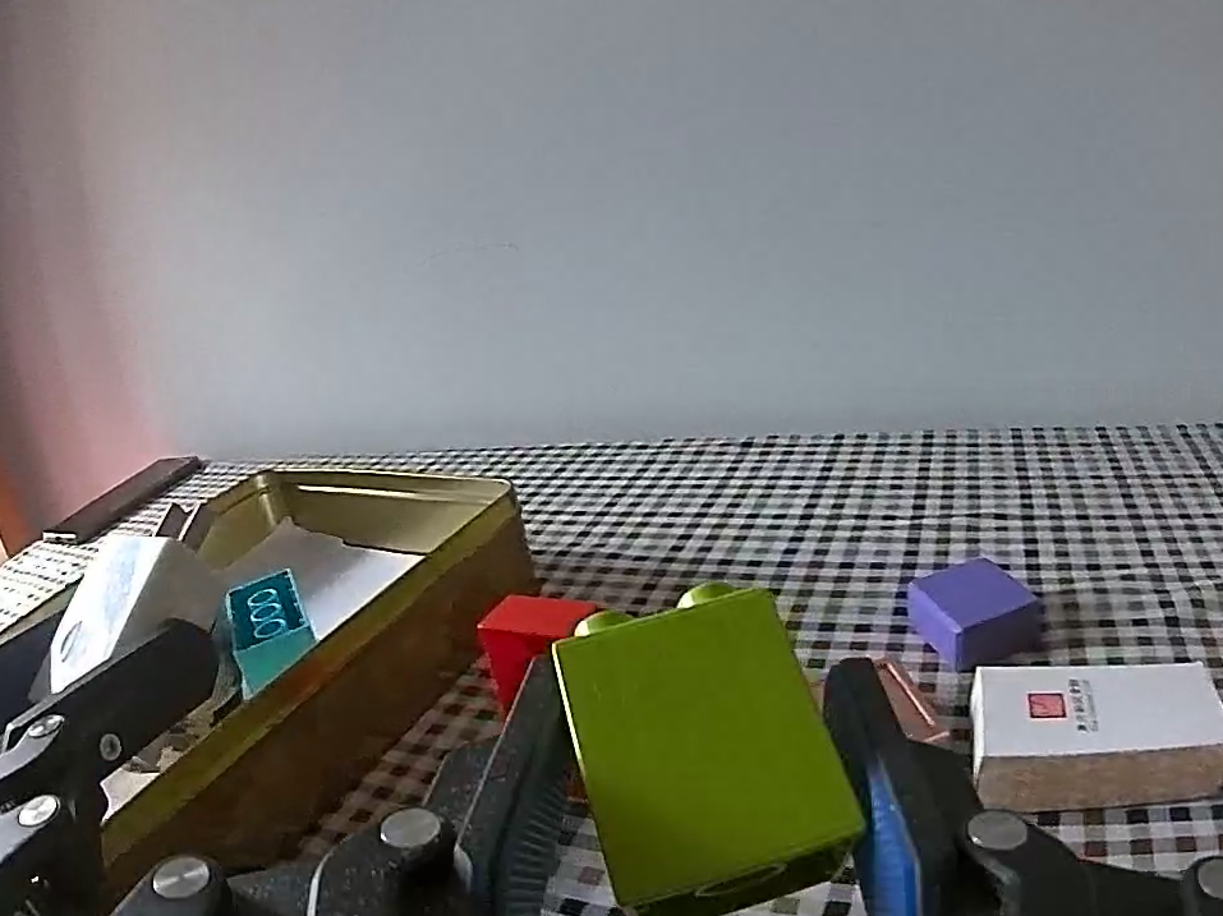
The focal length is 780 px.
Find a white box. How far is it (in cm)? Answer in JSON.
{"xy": [1104, 728], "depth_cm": 18.4}
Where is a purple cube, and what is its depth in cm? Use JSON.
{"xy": [976, 613], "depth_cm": 25.6}
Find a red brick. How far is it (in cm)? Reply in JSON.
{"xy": [523, 633], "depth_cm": 20.6}
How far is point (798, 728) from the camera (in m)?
0.092
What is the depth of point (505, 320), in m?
0.523
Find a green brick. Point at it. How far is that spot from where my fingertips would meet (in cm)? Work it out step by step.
Where the fingertips would meet: at (700, 688), depth ≈ 12.9 cm
Green brick: at (702, 741), depth ≈ 9.1 cm
Forward = object depth - fingertip depth = 9.1 - 12.9 = -3.8 cm
Right of the fingertips ≈ 0.0 cm
Down from the fingertips ≈ -0.4 cm
Straight-line distance = √(forward² + right² + down²) = √((-3.8)² + 0.0² + (-0.4)²) = 3.8 cm
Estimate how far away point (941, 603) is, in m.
0.266
